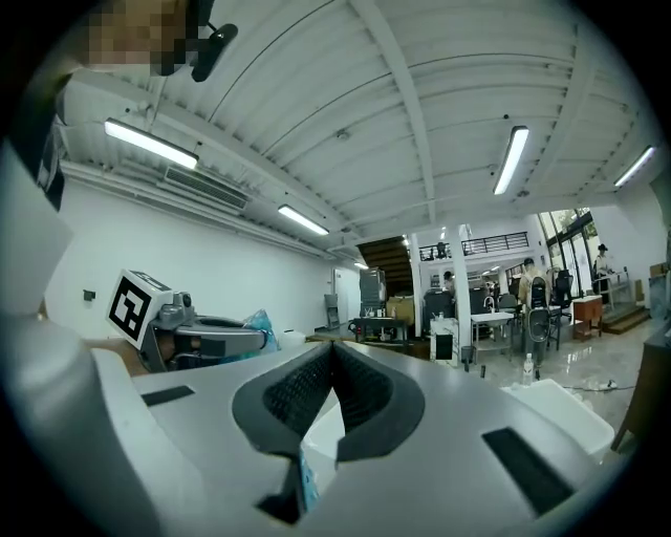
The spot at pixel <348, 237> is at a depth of 4.07 meters.
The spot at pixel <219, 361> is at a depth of 0.14 meters.
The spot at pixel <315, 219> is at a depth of 3.24 meters.
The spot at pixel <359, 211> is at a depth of 2.95 meters.
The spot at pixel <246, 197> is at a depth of 2.23 meters.
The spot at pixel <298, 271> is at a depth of 4.13 meters.
